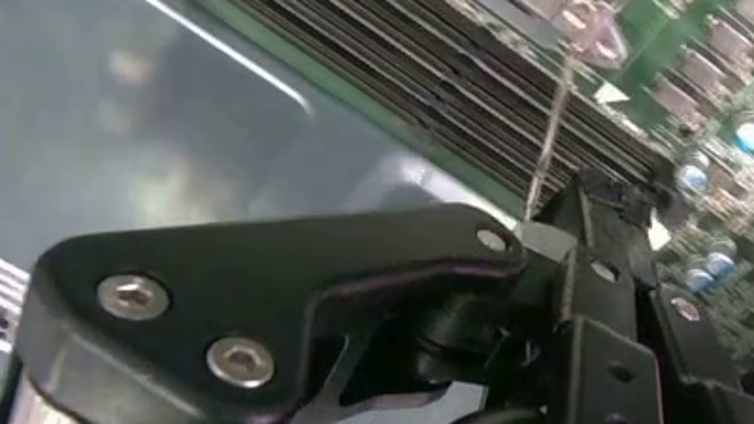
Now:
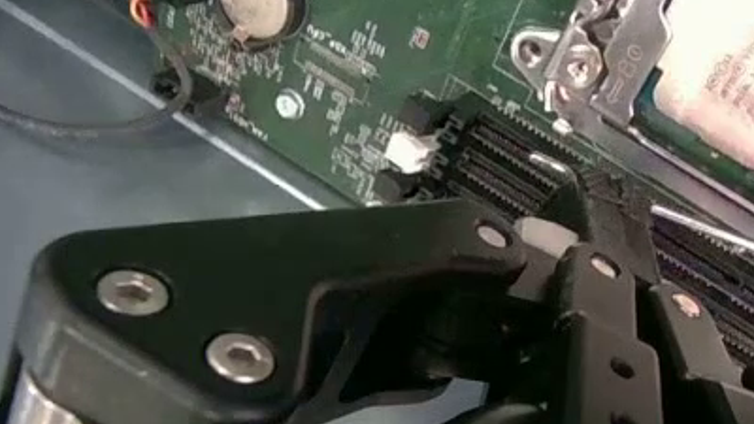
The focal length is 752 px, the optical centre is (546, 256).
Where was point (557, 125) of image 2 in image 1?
out of view
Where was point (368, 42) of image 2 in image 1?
out of view
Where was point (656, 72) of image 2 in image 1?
out of view
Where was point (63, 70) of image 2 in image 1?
out of view
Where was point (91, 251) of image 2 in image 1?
on the gripper
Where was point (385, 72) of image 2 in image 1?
out of view
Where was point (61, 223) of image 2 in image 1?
out of view
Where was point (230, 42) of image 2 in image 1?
out of view
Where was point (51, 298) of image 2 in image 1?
on the gripper
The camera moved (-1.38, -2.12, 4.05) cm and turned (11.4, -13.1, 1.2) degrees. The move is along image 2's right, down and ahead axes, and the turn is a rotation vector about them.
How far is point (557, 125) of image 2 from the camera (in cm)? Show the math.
In image 1: out of view, so can't triangulate
Depth ≈ 16.4 cm
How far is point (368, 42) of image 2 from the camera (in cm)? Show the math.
In image 1: out of view, so can't triangulate
Depth ≈ 17.8 cm
